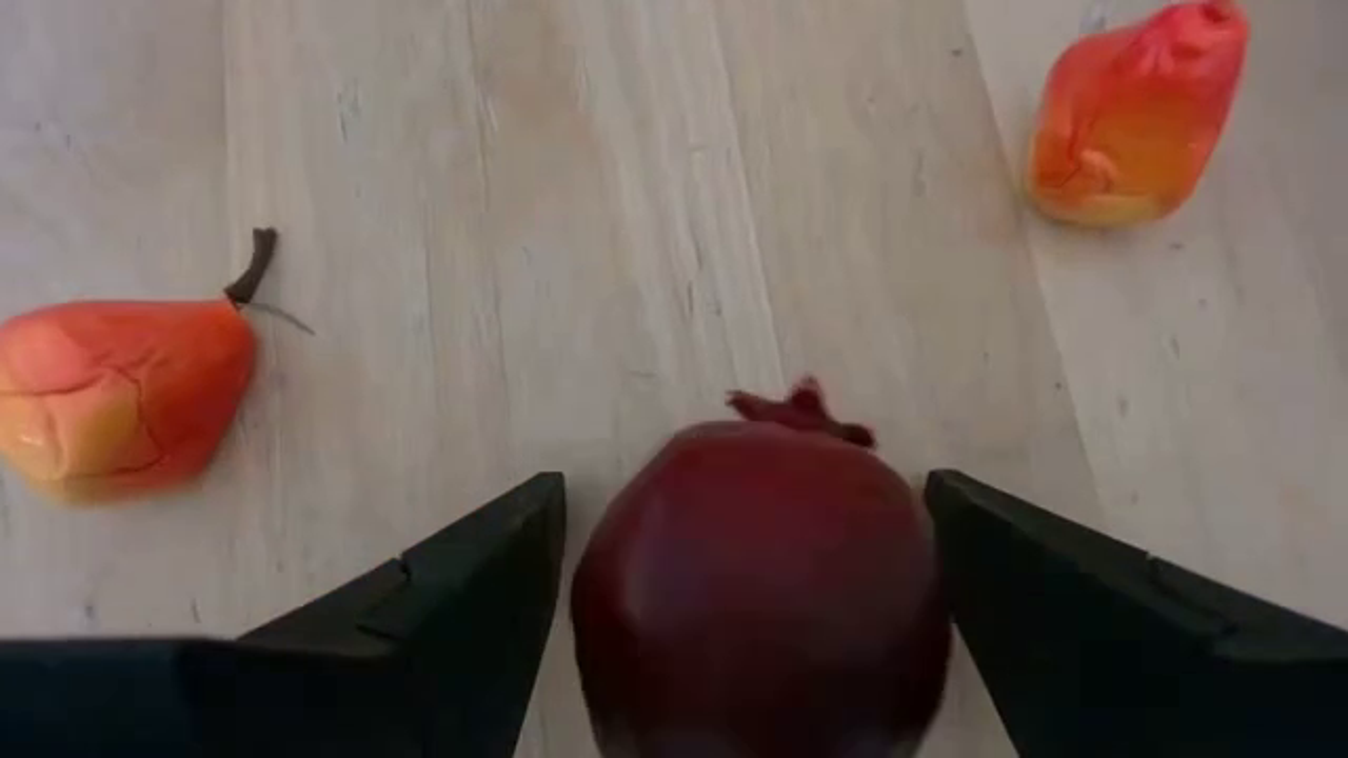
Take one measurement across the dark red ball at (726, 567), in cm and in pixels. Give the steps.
Real size ≈ 4.8 cm
Endpoints: (578, 567), (942, 567)
Size in pixels = 942 - 578 = 364 px
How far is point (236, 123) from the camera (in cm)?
12.2
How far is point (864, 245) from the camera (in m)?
0.118
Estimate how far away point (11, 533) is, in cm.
10.9
